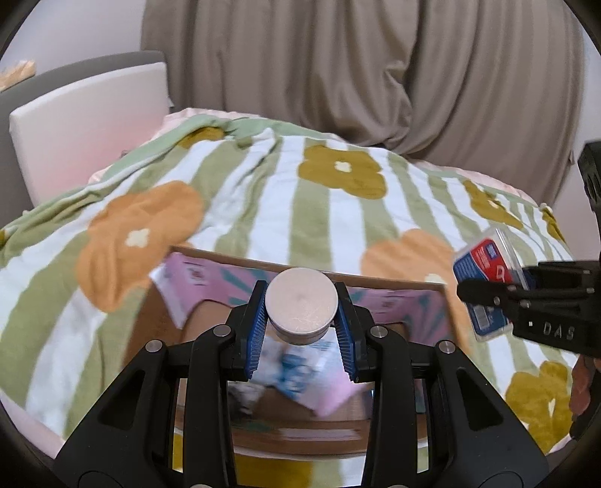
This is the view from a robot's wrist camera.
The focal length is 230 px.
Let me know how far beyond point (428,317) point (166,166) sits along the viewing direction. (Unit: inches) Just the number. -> 8.6
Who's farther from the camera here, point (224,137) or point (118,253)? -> point (224,137)
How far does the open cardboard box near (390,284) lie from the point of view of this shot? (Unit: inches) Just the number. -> 9.6
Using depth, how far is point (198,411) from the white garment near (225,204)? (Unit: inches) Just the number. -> not in frame
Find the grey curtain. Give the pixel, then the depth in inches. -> (357,67), 28.1 in
